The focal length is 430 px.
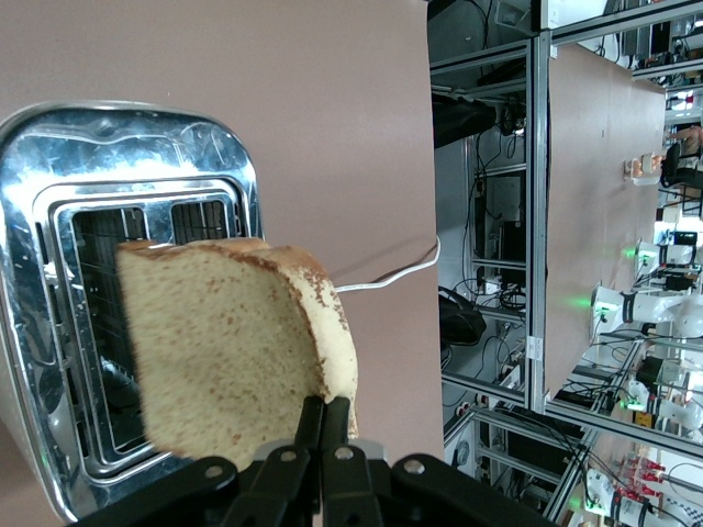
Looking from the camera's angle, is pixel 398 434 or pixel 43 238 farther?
pixel 398 434

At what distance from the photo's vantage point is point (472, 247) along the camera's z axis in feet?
7.662

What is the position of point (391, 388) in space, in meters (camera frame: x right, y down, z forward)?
(0.066, 0.215, 0.743)

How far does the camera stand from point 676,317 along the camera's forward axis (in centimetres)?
170.0

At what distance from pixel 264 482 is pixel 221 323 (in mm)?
85

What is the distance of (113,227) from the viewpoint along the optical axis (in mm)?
262

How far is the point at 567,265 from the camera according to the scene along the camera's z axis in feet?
4.793

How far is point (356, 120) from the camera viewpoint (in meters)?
0.620

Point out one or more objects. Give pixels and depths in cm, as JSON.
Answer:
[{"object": "brown bread slice", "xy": [221, 350], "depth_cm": 17.8}]

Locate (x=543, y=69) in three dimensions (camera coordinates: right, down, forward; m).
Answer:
(0.530, -0.549, 1.182)

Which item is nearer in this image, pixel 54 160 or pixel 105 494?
pixel 54 160

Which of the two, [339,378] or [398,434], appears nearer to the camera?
[339,378]

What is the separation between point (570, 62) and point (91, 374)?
4.979 ft

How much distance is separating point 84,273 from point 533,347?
1.412 metres

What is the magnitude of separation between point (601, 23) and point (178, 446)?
140.1cm

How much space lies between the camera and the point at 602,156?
1.693 meters

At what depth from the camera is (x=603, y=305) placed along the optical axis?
1.773m

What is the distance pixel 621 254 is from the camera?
2146 mm
